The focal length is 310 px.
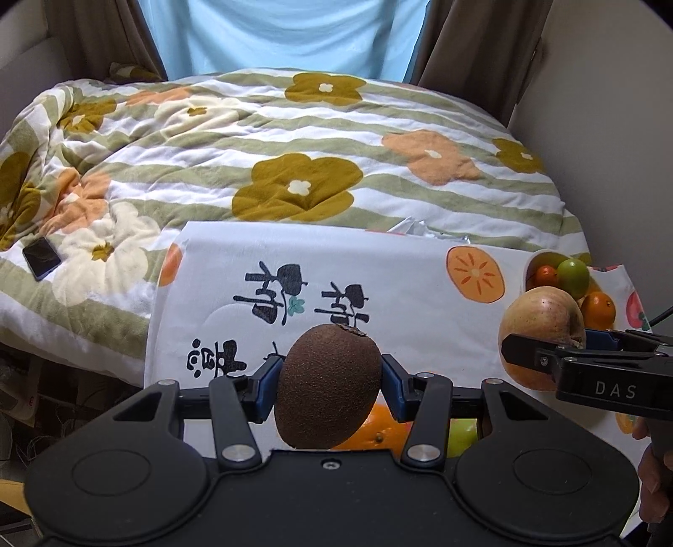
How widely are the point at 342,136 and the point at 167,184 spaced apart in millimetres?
469

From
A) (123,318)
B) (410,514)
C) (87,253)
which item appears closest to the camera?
(410,514)

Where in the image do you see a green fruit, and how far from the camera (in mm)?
[463, 438], 200 mm

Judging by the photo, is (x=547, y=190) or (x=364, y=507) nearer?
(x=364, y=507)

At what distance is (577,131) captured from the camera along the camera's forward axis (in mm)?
792

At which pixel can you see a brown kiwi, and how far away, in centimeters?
[328,385], 12.2 centimeters

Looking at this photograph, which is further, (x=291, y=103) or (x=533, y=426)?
(x=291, y=103)

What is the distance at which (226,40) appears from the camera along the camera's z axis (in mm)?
1023

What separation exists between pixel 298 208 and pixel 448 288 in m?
0.397

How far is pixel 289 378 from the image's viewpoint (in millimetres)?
126

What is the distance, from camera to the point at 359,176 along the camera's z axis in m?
0.690

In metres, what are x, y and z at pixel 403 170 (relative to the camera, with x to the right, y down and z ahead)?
(0.180, -0.301, 0.726)

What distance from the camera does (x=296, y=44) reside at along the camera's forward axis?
3.579 ft

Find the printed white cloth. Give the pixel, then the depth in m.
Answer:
(379, 269), 0.335 m

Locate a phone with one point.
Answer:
[41, 258]

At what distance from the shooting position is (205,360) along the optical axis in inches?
10.20

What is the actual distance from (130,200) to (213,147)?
256 millimetres

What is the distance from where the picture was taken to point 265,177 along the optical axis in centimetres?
67.4

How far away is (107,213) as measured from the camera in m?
0.584

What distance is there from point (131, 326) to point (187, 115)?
671mm

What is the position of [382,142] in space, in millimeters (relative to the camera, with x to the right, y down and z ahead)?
(141, -409, 784)
